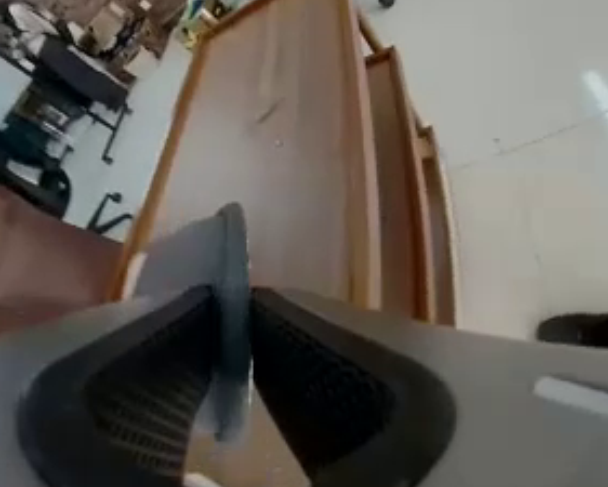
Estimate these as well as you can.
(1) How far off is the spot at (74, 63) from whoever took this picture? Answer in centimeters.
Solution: Roughly 197.1 cm.
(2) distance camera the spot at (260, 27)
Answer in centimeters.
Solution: The spot at (260, 27) sits about 39.3 cm away.
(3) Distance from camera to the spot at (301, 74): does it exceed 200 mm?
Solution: yes
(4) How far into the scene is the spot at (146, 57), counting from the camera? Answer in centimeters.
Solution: 228.8 cm, roughly.
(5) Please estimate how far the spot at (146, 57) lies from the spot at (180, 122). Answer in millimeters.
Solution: Estimated: 2632 mm.
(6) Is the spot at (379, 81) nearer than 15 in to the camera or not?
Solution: no
